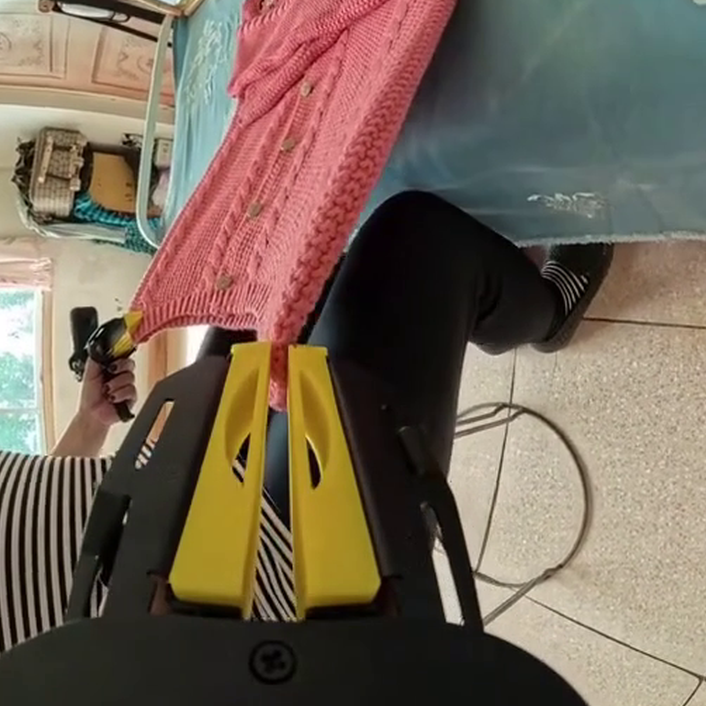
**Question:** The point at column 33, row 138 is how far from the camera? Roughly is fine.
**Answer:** 70 inches

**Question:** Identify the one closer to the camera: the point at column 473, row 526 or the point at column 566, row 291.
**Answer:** The point at column 566, row 291

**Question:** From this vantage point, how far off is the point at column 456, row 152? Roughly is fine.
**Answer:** 14 inches

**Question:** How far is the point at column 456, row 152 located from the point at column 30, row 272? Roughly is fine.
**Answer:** 126 inches

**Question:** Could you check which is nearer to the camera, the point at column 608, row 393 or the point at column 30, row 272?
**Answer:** The point at column 608, row 393

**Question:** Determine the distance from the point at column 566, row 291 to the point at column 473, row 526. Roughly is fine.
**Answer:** 23 inches

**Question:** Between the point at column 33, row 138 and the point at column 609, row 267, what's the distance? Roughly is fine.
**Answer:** 119 inches

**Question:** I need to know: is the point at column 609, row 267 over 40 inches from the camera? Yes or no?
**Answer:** No

